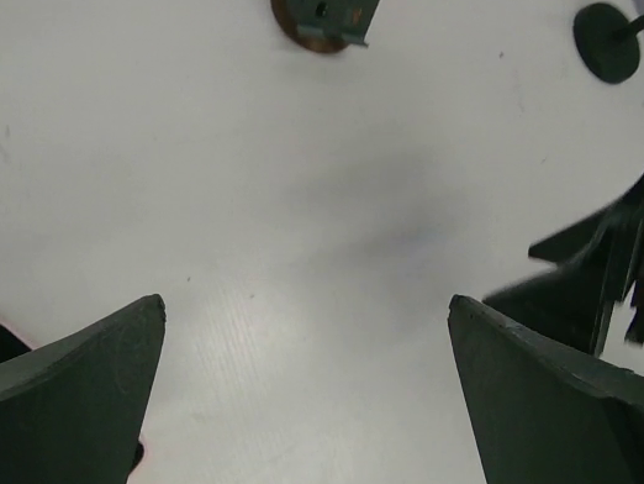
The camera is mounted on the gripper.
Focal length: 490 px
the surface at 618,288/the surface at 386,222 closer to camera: The surface at 618,288
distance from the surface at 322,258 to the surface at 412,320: 109 millimetres
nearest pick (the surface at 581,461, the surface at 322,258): The surface at 581,461
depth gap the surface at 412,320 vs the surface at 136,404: 339 millimetres
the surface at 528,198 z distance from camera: 556 millimetres
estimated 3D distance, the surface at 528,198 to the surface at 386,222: 194 millimetres
